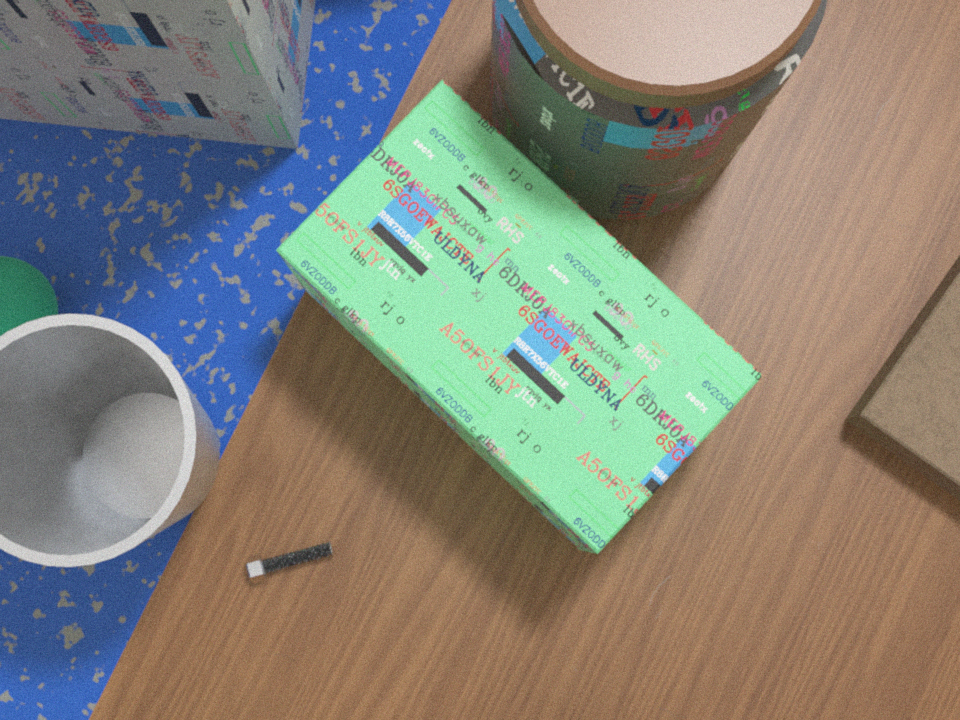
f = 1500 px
nearest pick (the box @ (517, 318), the cup @ (95, 441)) ... the box
nearest pick (the spot at (619, 77), the bolt @ (285, 560)) ... the spot at (619, 77)
nearest pick (the spot at (100, 606), the spot at (3, 360)) ... the spot at (3, 360)
